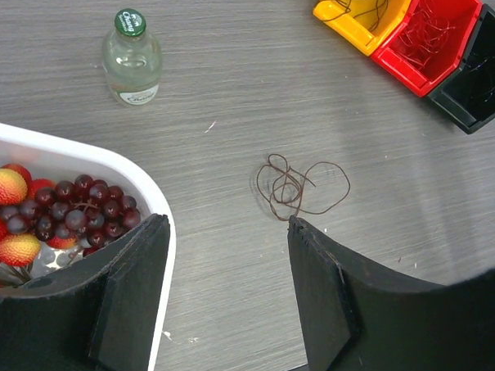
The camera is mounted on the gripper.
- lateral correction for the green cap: left
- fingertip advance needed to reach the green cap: 21.1 cm
